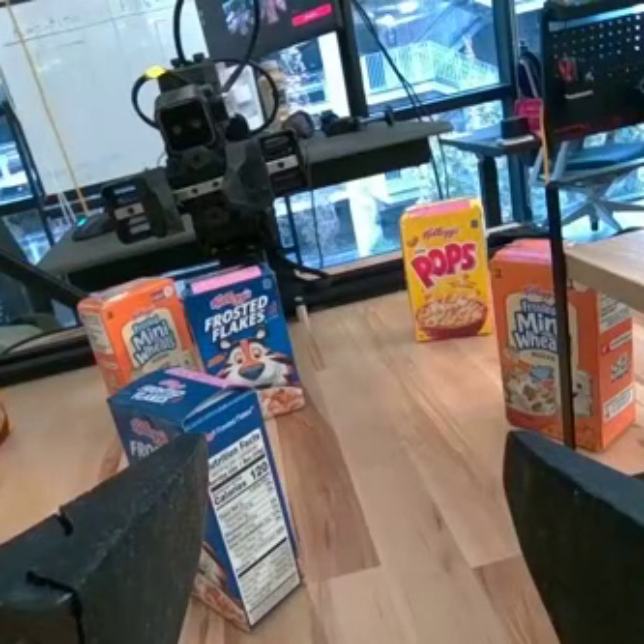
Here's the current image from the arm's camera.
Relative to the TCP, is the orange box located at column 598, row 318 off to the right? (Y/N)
Y
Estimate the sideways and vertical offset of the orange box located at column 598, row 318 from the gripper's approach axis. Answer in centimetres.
right by 15.6cm and down by 5.3cm
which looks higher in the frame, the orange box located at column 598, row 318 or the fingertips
the orange box located at column 598, row 318
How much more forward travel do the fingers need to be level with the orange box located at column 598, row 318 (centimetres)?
24.5cm
